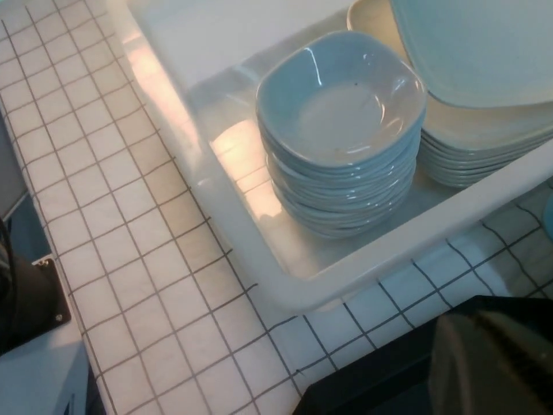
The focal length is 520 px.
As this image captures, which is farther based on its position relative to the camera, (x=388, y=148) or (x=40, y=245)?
(x=40, y=245)

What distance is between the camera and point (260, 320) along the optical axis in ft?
1.627

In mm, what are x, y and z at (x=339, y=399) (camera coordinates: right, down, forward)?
(51, 158, 427)

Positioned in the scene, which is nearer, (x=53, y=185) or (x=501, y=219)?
(x=501, y=219)

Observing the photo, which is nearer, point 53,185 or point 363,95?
point 363,95

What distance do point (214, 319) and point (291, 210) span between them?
0.131 m

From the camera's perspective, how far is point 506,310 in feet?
1.473

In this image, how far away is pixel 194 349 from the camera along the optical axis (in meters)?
0.493

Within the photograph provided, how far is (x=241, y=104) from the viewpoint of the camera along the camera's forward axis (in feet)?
2.044

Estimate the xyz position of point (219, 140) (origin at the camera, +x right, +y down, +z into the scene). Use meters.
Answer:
(-0.066, -0.077, 0.603)

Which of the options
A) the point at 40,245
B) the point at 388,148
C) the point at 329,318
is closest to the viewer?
the point at 388,148

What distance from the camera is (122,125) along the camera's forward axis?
0.638 meters

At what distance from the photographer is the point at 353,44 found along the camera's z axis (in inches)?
17.52

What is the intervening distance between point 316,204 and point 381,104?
0.099 metres

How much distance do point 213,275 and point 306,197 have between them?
143 millimetres

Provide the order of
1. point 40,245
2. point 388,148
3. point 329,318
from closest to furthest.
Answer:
1. point 388,148
2. point 329,318
3. point 40,245

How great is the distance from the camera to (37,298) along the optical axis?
1.636 ft

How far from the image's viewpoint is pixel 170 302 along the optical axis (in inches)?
20.42

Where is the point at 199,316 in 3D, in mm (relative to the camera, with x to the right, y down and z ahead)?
(-75, 106, 507)

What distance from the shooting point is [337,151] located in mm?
416

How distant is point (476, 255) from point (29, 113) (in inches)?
21.91

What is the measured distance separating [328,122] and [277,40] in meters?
0.257

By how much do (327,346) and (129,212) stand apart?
0.262m
